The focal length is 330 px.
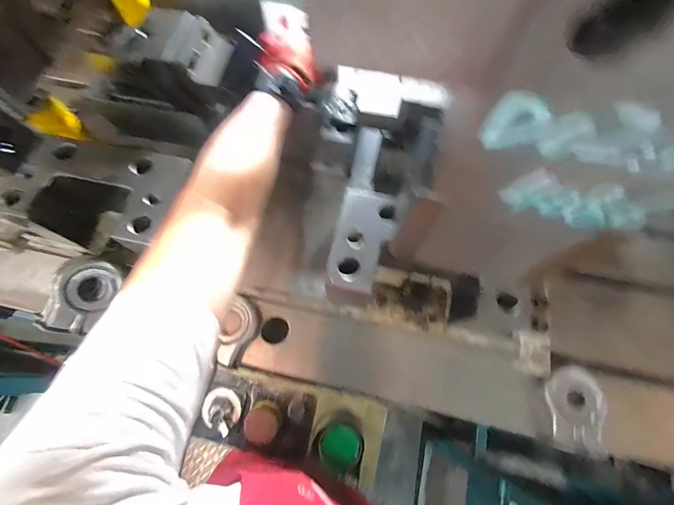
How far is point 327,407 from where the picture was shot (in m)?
0.555

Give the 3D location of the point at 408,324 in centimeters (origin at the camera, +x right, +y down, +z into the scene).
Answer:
(12.2, 12.2, 55.5)

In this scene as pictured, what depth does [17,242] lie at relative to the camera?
1.867 ft

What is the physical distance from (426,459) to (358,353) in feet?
3.280

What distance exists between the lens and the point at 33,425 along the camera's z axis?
0.165m

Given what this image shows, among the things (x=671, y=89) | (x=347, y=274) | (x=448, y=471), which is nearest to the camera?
(x=671, y=89)

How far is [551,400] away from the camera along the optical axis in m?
0.530

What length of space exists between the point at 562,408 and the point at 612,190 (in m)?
0.529

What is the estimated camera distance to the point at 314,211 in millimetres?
564

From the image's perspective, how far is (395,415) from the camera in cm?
118.5

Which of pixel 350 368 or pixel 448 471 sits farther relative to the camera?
pixel 448 471

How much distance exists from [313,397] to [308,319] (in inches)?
5.18

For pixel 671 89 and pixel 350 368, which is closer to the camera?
pixel 671 89

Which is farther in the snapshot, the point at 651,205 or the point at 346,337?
the point at 346,337

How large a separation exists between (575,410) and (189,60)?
0.792 metres

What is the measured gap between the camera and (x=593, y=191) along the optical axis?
146 mm

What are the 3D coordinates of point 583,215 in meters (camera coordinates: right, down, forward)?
(0.121, -0.018, 0.160)

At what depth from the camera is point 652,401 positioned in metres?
0.580

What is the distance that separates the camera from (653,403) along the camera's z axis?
0.579 metres

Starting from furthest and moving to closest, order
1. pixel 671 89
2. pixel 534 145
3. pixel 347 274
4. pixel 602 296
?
pixel 602 296 > pixel 347 274 > pixel 534 145 > pixel 671 89

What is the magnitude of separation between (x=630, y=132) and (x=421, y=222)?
0.349ft

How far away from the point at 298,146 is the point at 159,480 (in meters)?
0.458

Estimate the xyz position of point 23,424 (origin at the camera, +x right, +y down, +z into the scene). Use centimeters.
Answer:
(-15.7, 8.6, 16.4)
